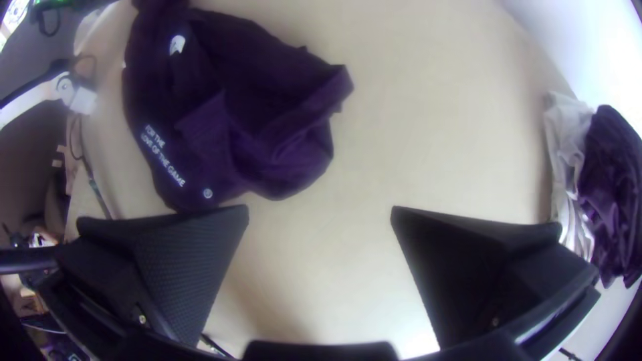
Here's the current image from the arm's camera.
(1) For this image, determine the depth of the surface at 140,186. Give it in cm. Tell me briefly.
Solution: The depth of the surface at 140,186 is 26 centimetres.
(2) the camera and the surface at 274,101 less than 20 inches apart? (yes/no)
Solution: Yes
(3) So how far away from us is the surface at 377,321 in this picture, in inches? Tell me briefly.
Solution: From where the picture was taken, the surface at 377,321 is about 9 inches away.
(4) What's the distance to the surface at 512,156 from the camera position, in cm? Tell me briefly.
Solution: The camera is separated from the surface at 512,156 by 23 centimetres.
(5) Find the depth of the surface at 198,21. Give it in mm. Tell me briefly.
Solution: From the lens, the surface at 198,21 is about 238 millimetres away.
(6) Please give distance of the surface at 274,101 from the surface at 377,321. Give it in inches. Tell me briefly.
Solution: The surface at 274,101 and the surface at 377,321 sit about 11 inches from each other.
